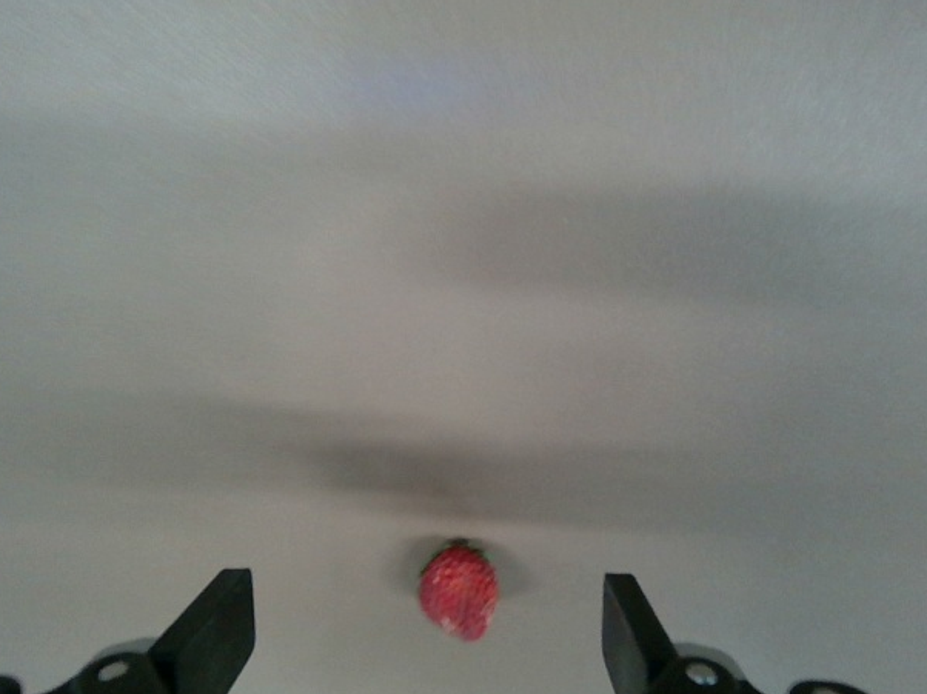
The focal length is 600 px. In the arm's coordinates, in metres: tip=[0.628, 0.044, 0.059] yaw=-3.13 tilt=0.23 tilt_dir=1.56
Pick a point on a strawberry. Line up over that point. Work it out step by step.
Strawberry: pixel (458, 590)
Going straight down, the gripper lands at: (443, 472)
Offset right in the image ≈ 0.006 m
Offset up in the image ≈ -0.036 m
Image right, in the arm's axes = (cos(yaw), sin(yaw)) = (cos(-3.13), sin(-3.13)) = (-1.000, -0.012)
Image up, in the arm's axes = (-sin(yaw), cos(yaw)) = (0.012, -1.000)
Move = offset right × image right + offset up × image up = 0.006 × (-1.000, -0.012) + (-0.036) × (0.012, -1.000) = (-0.006, 0.036) m
New position = tip + move = (0.628, 0.044) + (-0.006, 0.036) = (0.622, 0.080) m
Length of the move = √((-0.006)² + 0.036²) = 0.036 m
Lined up already (within 0.02 m)? 0.036 ≥ 0.02, so no
